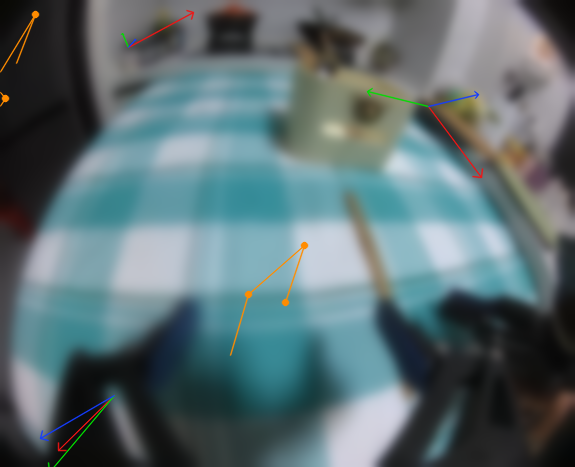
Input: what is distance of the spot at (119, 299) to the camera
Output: 0.148 m.
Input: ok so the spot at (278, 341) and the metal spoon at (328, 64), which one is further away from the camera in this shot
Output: The metal spoon at (328, 64).
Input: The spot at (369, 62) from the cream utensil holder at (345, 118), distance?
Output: 1.221 m.
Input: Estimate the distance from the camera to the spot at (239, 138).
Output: 0.306 m.
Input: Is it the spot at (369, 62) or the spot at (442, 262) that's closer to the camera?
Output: The spot at (442, 262).
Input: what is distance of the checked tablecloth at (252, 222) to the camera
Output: 0.218 m.
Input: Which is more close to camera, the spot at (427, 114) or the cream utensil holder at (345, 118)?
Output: The cream utensil holder at (345, 118).
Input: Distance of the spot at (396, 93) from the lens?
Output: 0.261 m.
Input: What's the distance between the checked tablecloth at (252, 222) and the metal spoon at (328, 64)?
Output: 0.253 m.
